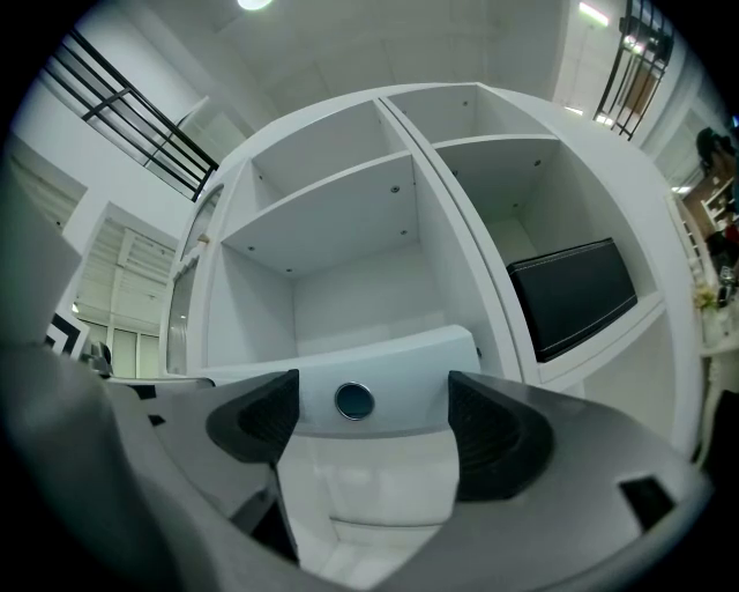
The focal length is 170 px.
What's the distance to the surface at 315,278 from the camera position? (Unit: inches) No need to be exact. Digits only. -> 19
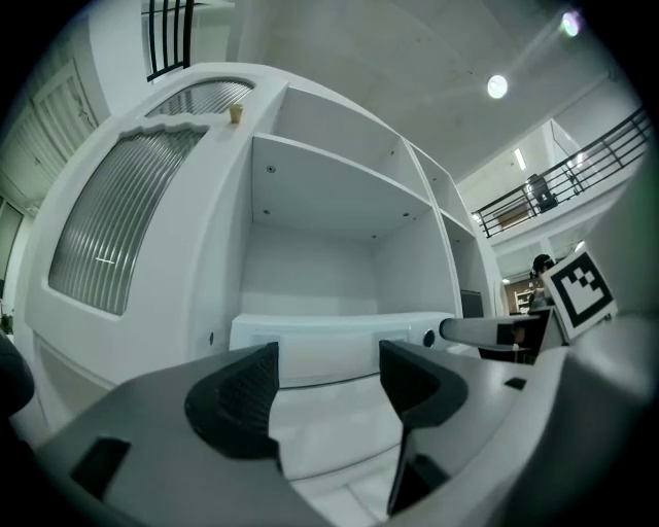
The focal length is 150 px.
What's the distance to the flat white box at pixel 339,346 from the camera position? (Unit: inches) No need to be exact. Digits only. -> 5
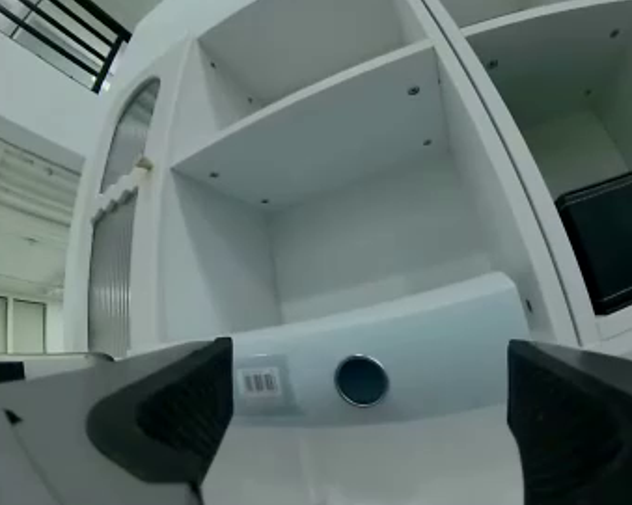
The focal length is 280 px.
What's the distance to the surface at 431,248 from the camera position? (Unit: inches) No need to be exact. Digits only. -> 17
